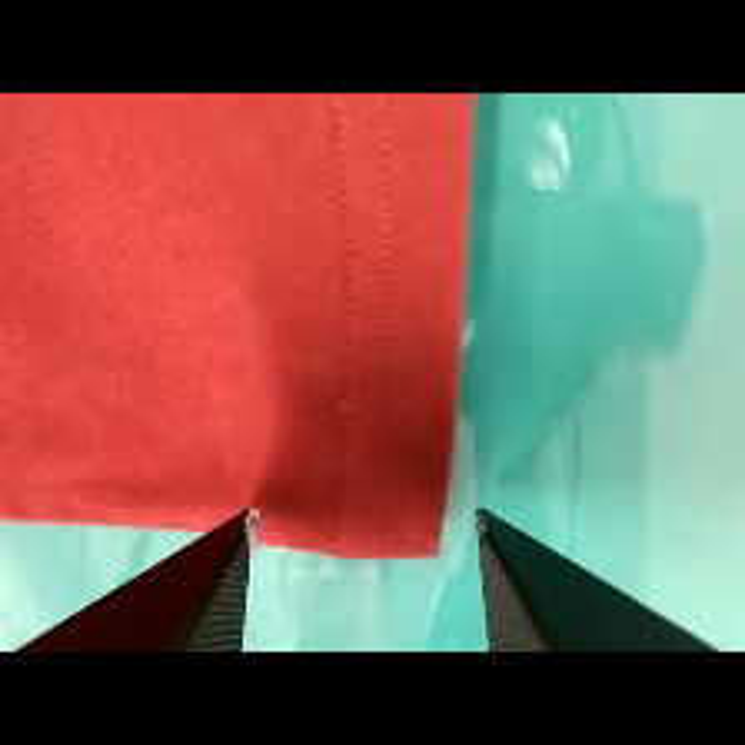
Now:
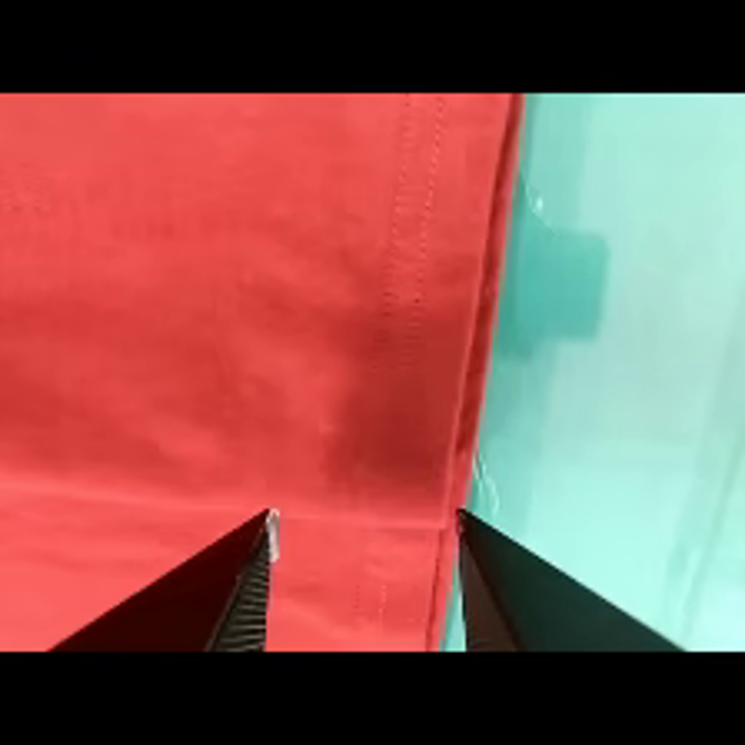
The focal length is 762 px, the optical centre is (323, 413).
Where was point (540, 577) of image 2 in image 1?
on the gripper
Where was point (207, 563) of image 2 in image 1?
on the gripper
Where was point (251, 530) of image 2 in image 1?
on the gripper
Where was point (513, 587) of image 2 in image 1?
on the gripper
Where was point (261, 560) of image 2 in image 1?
on the gripper
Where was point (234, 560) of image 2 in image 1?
on the gripper
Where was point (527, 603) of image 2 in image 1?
on the gripper
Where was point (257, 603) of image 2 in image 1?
on the gripper
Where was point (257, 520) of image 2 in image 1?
on the gripper
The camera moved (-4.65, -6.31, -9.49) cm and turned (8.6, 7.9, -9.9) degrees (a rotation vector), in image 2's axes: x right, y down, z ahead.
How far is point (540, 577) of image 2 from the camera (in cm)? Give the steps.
Same point in image 1: it moves with the camera, so can't triangulate
Depth by eye ≈ 13.0 cm
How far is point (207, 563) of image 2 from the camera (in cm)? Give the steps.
Same point in image 1: it moves with the camera, so can't triangulate
Depth by eye ≈ 13.6 cm
